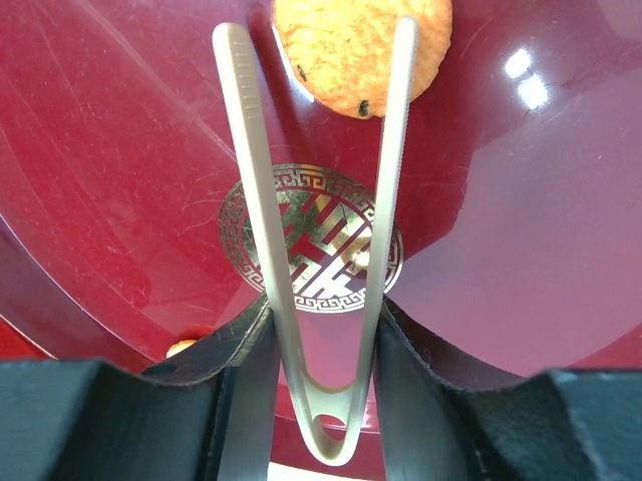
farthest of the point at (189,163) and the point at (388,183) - The point at (189,163)
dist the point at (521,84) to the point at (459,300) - 3.2 inches
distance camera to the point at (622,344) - 5.9 inches
